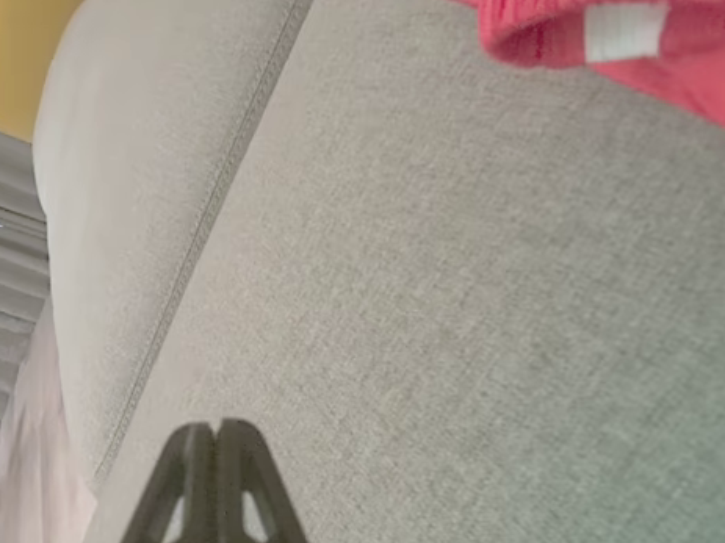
How far off is the point at x=83, y=388 from whoever took this picture? [metres] A rough figure will do. -> Approximately 0.66 metres.
In three-dimensional space, how far apart are the point at x=83, y=388 and the point at x=166, y=291? [metres] A rough figure will do. -> 0.15 metres or so.
For this image, determine the depth of the point at x=7, y=467. [metres] A rough figure will do. -> It's about 3.04 metres away.
